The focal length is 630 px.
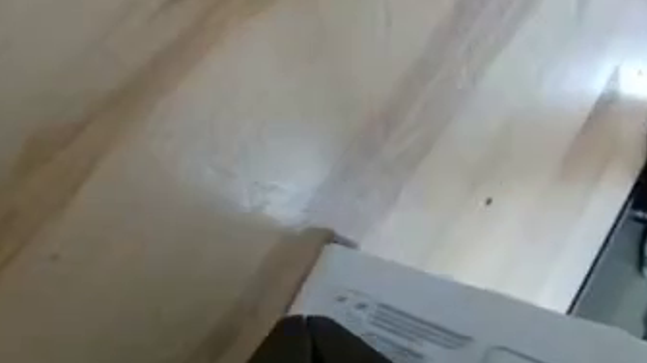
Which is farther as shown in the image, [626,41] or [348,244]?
[626,41]

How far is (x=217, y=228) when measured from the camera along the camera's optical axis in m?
0.093

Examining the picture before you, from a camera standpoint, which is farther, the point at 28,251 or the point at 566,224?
the point at 566,224

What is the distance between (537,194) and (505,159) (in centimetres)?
3.7

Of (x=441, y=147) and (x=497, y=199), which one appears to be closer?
(x=441, y=147)

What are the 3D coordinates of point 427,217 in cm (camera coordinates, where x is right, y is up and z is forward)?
(2.3, -0.8, 14.7)

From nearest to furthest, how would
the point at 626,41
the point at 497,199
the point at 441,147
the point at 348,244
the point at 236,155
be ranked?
the point at 236,155 → the point at 348,244 → the point at 441,147 → the point at 497,199 → the point at 626,41

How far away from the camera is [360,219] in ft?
0.407

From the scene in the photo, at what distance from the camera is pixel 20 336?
0.070 meters

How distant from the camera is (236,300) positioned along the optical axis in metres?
0.100

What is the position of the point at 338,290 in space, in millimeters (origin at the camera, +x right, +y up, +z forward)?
(2, -19, 110)

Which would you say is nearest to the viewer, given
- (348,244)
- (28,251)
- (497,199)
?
(28,251)

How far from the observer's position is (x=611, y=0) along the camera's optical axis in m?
0.211

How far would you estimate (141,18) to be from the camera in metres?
0.075

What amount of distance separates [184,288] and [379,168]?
0.164 feet

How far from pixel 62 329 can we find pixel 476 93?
4.29 inches

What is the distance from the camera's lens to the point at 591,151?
23.9 cm

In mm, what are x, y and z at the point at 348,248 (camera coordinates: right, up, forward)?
(4, -12, 114)

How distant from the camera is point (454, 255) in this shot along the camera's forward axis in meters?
0.166

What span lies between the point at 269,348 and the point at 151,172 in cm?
3.0

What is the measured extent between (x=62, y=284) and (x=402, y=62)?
7.6 centimetres

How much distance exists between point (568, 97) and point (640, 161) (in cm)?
12.1

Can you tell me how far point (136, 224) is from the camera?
0.265 feet
